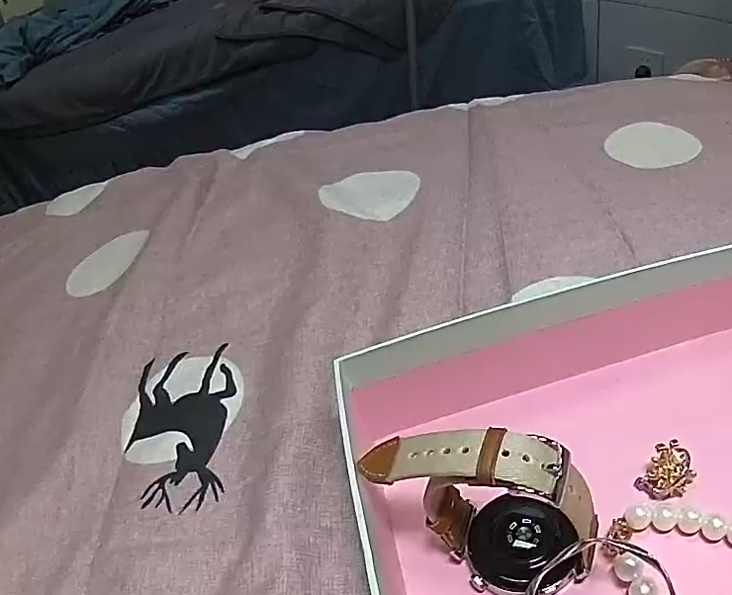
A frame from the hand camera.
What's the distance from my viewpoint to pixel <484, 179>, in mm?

Roughly 388 mm.

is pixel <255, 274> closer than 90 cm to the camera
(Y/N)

Y.

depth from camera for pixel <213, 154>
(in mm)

Roughly 538 mm.

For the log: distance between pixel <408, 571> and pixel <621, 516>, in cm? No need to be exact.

Roughly 8 cm.

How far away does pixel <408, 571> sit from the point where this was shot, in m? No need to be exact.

Roughly 0.20 m.

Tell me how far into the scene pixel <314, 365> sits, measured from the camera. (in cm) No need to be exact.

Roughly 29 cm.

